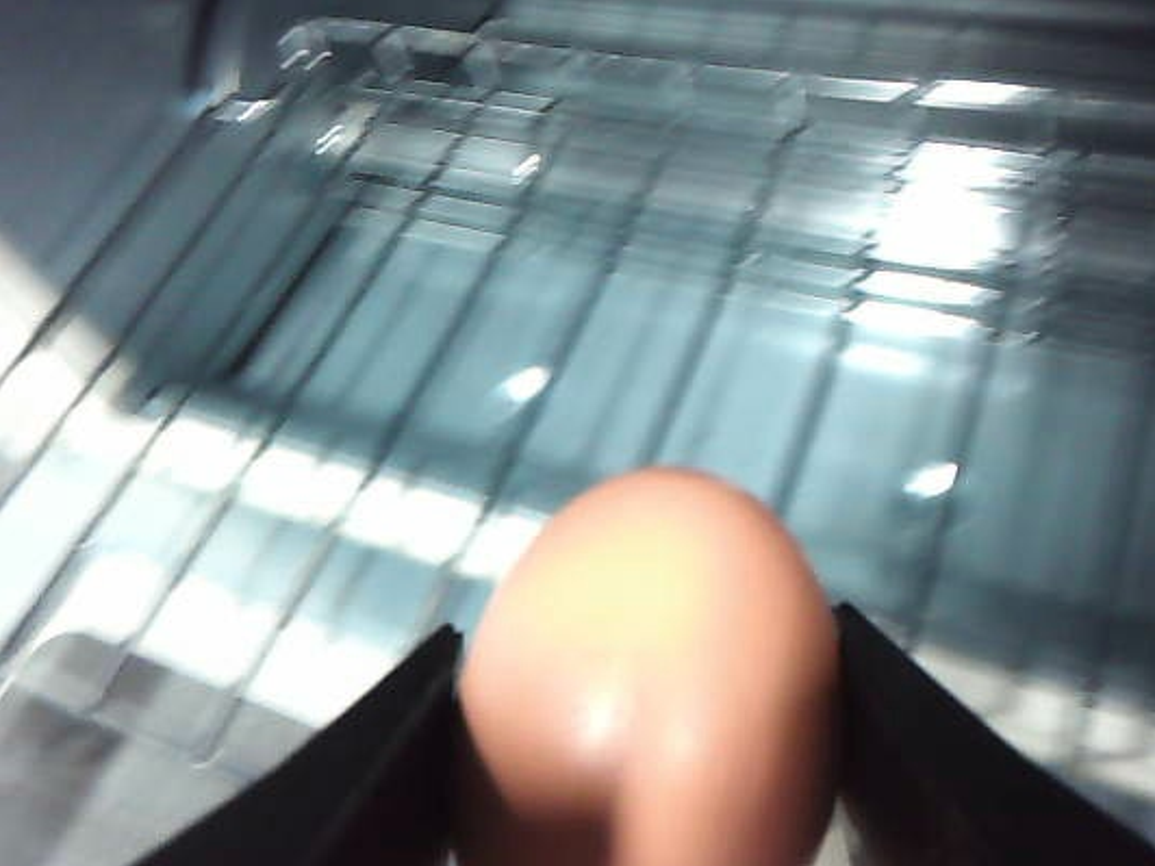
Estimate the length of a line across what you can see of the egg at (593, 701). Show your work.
Real size: about 3.8 cm
Edges: (461, 699), (835, 707)
Apparent size = sqrt((835 - 461)^2 + (707 - 699)^2) = 374 px
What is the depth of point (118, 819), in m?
0.22
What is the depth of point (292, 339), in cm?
26.7
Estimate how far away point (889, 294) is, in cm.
23.7
